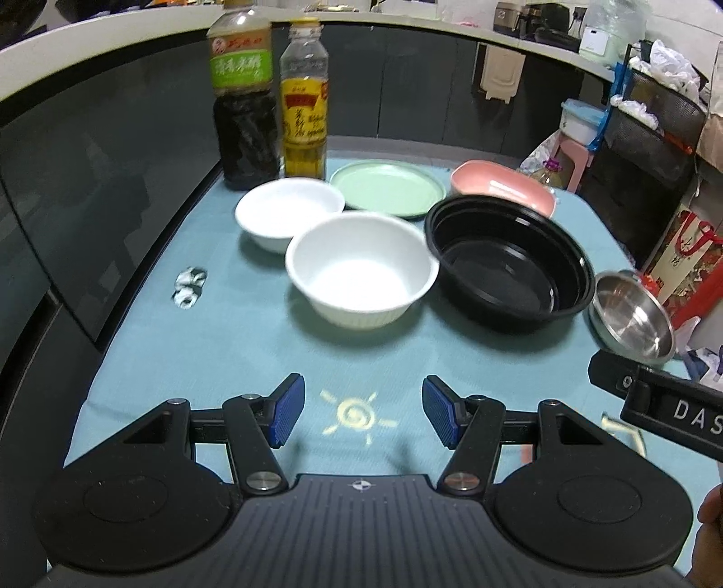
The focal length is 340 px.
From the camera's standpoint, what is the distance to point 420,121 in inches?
63.51

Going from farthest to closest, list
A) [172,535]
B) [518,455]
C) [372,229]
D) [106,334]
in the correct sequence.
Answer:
1. [106,334]
2. [372,229]
3. [518,455]
4. [172,535]

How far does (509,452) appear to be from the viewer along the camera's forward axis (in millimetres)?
208

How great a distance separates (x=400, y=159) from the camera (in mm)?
1728

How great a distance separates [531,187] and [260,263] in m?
0.397

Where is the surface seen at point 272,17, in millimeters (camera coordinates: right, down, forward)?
(-279, -896, 754)

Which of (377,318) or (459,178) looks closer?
(377,318)

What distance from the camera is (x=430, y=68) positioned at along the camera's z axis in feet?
4.516

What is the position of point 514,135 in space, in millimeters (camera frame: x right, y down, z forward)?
(855, -938, 1594)

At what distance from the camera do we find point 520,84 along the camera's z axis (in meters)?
1.356

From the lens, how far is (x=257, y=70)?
12.32 inches

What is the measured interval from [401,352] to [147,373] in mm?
210

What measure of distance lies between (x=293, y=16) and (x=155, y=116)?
1.021 m

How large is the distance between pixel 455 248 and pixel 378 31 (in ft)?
5.055

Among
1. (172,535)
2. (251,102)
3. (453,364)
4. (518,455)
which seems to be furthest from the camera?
(251,102)

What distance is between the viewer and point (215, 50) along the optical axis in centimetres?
27.9

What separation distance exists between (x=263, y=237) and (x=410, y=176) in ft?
0.859

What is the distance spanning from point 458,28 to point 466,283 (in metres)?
1.643

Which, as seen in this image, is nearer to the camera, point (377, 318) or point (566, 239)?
point (377, 318)

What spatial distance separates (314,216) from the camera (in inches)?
14.19

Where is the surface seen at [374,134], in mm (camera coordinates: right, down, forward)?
(74, -919, 1687)

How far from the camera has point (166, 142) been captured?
47.1cm

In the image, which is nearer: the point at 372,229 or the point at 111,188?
the point at 372,229
